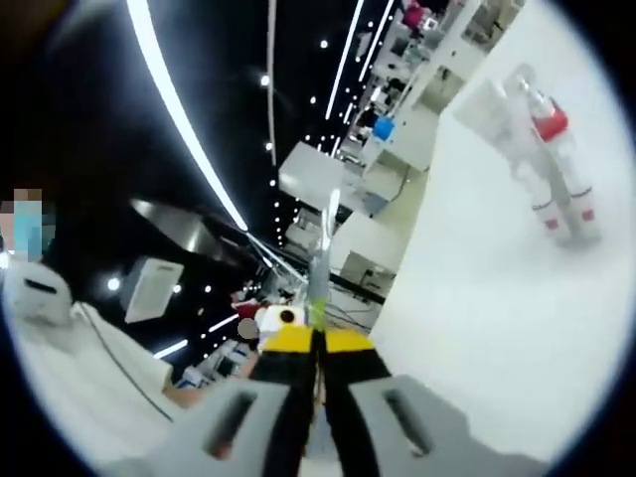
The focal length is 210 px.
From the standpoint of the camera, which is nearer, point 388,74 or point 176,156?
point 176,156

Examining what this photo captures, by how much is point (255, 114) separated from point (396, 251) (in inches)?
116.82

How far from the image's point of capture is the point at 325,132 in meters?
5.33

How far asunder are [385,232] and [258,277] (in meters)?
3.98

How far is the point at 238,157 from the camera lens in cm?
317.2

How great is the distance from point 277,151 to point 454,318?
4698mm

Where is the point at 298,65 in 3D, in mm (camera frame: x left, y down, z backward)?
(390, -3202, -2908)

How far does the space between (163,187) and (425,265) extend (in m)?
2.73

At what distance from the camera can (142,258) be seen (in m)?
1.75

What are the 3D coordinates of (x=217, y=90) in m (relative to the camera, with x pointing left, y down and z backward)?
(1.259, -1.787, -1.867)

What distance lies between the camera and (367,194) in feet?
13.65

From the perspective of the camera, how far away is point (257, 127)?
3.17 metres

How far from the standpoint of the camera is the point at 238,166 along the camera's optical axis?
334.8cm

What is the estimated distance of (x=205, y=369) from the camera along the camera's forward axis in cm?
402.0

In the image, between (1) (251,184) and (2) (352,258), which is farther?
(1) (251,184)

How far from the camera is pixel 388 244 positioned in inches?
79.40
